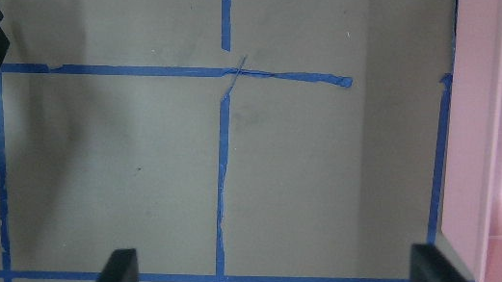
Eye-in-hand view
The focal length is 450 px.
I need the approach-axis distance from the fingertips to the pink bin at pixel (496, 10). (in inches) 9.3
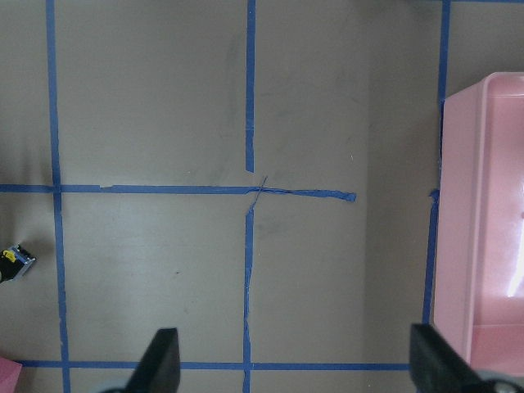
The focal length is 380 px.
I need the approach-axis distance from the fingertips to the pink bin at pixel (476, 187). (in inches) 9.2
